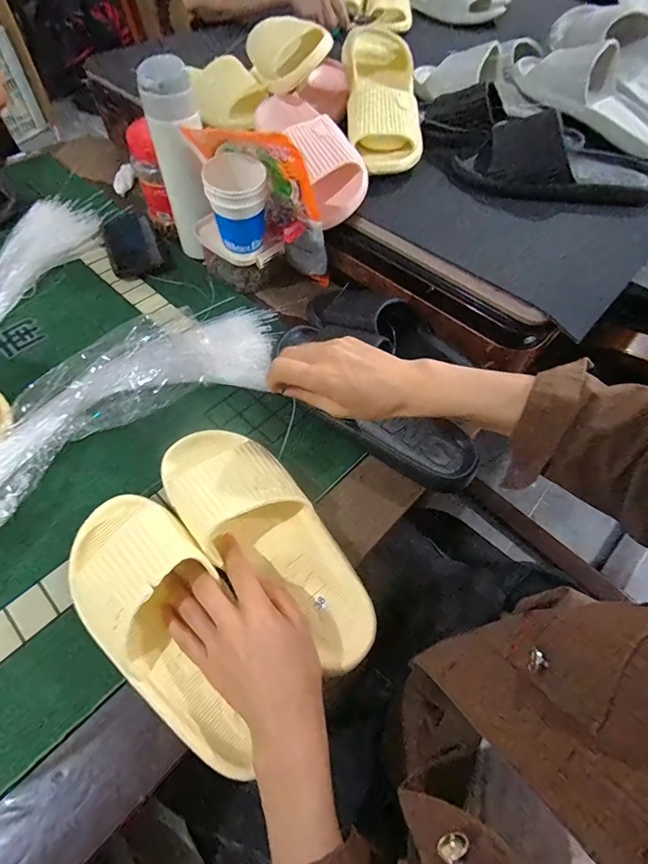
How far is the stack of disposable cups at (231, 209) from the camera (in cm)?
50.3
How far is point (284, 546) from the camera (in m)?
0.34
